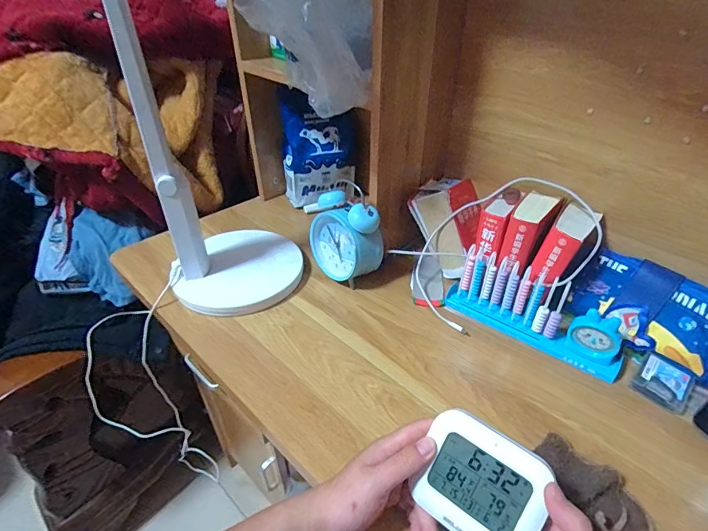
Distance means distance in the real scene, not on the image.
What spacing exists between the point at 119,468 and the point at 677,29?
1.247 meters

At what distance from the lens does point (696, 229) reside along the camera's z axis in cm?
46.6

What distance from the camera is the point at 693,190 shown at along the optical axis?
1.474 ft

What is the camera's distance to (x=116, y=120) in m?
0.697

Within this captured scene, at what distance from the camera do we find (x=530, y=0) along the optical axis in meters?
0.488

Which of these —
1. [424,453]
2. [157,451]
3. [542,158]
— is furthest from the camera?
[157,451]

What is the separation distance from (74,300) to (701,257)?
104.0 cm

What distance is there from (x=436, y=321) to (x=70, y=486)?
0.852 metres

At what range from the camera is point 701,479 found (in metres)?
0.382

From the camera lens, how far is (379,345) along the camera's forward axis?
1.774 feet

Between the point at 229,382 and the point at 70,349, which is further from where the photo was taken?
the point at 70,349

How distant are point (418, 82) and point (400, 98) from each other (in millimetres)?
38

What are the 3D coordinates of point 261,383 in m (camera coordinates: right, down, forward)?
(-0.110, 0.143, 0.498)

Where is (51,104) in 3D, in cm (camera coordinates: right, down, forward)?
(-48.4, -26.0, 69.3)

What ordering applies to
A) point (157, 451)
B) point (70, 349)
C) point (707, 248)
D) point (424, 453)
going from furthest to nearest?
point (157, 451)
point (70, 349)
point (707, 248)
point (424, 453)

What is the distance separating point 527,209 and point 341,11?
1.253ft

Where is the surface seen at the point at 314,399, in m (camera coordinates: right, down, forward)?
(-0.044, 0.158, 0.475)

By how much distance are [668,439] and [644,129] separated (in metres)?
0.365

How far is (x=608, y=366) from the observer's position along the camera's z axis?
0.482 meters

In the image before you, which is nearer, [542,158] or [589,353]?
[589,353]

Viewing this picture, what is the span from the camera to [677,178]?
0.456 m

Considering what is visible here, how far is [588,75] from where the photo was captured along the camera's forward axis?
482mm

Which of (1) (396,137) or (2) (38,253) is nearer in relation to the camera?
(1) (396,137)
